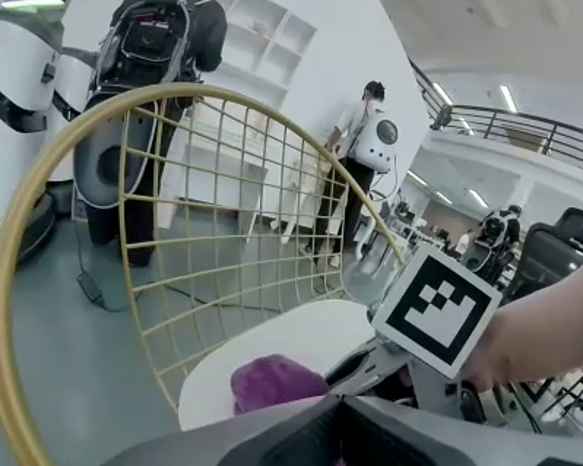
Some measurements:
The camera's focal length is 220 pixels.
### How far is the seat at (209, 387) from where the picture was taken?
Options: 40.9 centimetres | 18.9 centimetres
18.9 centimetres

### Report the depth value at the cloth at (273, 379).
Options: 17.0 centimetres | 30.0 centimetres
17.0 centimetres

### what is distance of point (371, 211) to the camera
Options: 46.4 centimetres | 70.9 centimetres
46.4 centimetres

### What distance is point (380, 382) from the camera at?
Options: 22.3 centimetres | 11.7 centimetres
11.7 centimetres

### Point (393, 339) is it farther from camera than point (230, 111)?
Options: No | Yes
No

